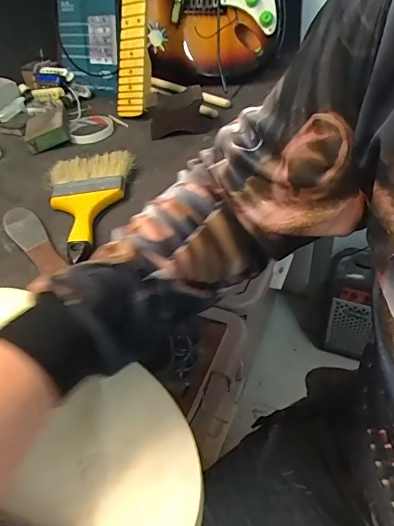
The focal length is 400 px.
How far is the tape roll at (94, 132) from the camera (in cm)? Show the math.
Edges: (69, 134), (114, 125)
True span parallel to the image plane ≈ 8.1 cm
Apparent span = √((114 − 69)² + (134 − 125)²) = 46 px
Depth = focal length × true span ÷ apparent span = 400 × 8.1 ÷ 46 = 70.4 cm
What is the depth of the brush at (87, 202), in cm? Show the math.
Edges: (77, 156), (77, 262)
True span parallel to the image plane ≈ 13.8 cm
Apparent span = 262 − 156 = 106 px
Depth = focal length × true span ÷ apparent span = 400 × 13.8 ÷ 106 = 52.1 cm
